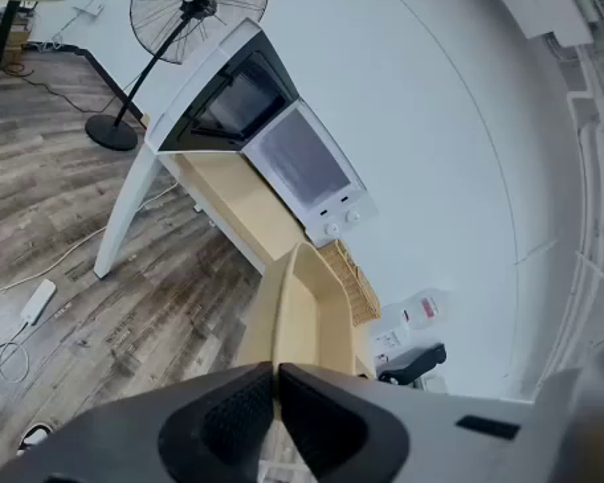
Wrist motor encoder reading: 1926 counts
Give me the depth of the surface at (318, 344). Use cm. Digits only. 19.3
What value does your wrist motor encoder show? My wrist motor encoder shows 1926 counts.
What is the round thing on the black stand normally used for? Blowing air to cool a room.
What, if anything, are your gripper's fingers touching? My gripper's dark fingers appear to be at the edge of a cream-colored, open tray-like bin.
Estimate depth: the surface at (408, 298). Use cm. Digits only. 184.2
Guess how far the surface at (342, 332) is from the lens. Use cm. Digits only. 20.2
Camera-to-microwave @ (277, 148) range (cm)? Digits only. 62.5
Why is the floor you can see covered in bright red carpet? It isn't red carpet; the floor has a grey-brown wood-plank look.
